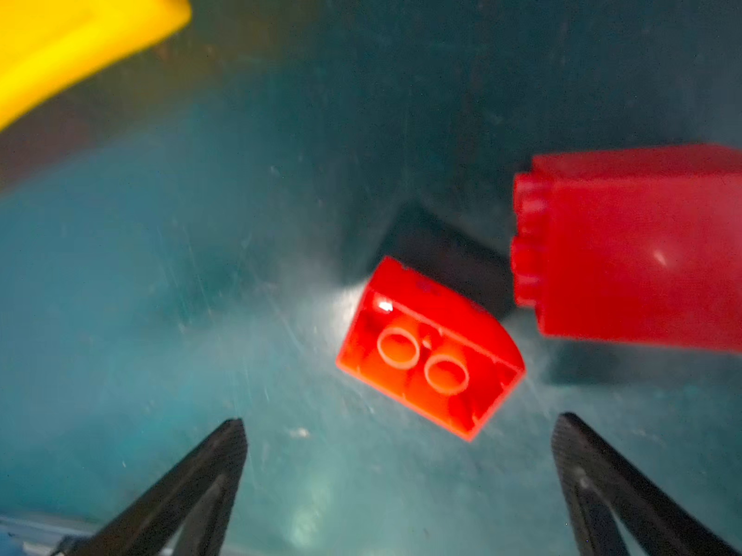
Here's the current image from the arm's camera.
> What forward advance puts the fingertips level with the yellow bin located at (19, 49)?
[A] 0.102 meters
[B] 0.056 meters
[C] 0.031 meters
[C]
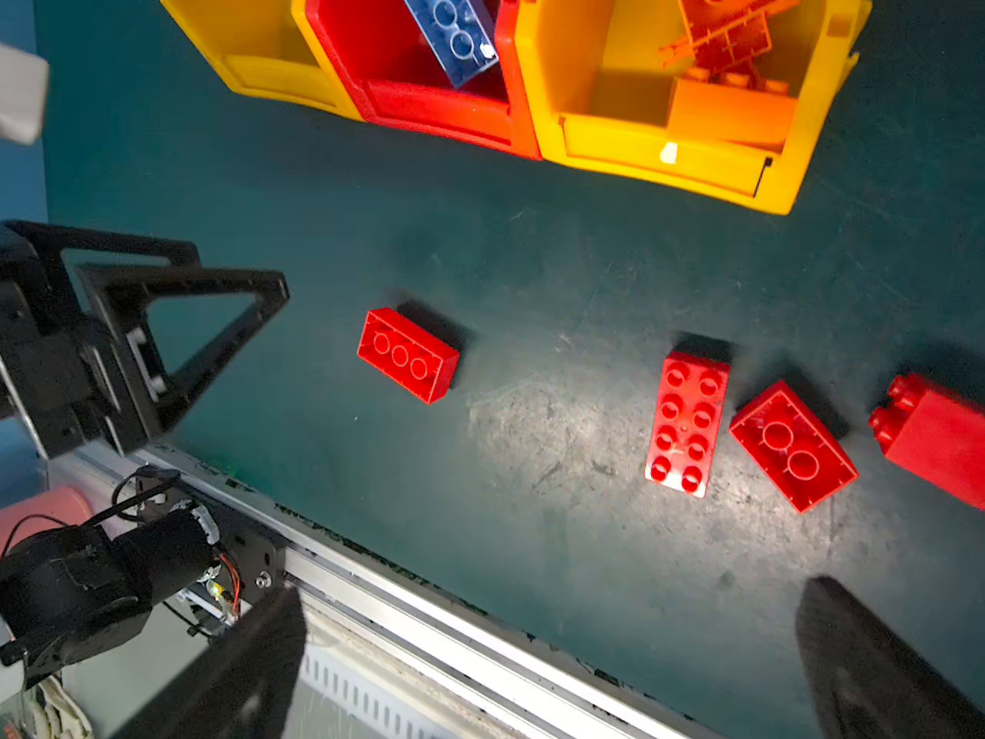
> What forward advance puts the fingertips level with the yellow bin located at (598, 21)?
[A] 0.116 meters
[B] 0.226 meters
[B]
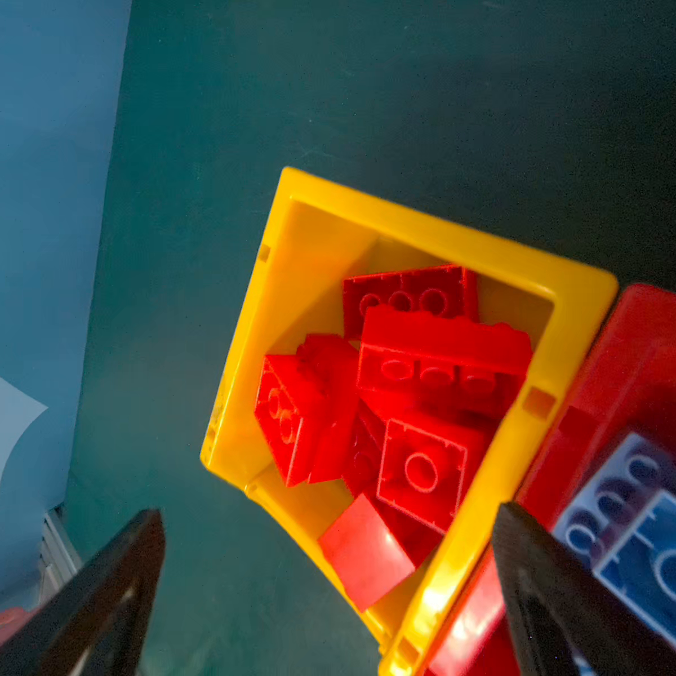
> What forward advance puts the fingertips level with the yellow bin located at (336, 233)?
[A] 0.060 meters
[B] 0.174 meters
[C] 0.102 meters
[C]
